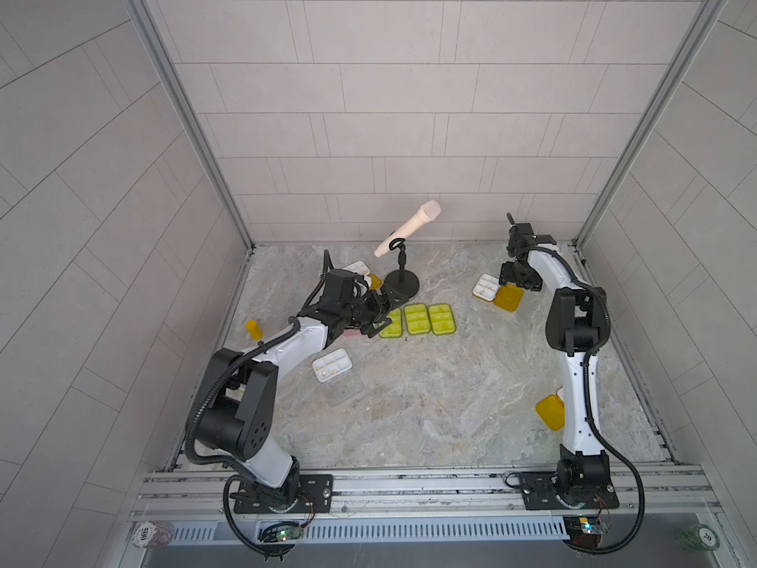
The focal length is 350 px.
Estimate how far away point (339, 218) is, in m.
1.19
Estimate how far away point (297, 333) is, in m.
0.58
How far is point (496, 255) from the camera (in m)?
1.20
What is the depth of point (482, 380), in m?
0.91
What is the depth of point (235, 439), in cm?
44.3
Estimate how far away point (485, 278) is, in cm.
111.8
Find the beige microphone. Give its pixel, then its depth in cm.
(428, 210), 86.5 cm
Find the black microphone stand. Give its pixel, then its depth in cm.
(407, 282), 111.3 cm
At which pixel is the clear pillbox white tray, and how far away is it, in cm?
(326, 367), 91.3 cm
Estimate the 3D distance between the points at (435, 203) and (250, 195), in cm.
61.4
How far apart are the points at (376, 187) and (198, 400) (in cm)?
79.7
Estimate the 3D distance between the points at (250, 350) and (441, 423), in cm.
52.7
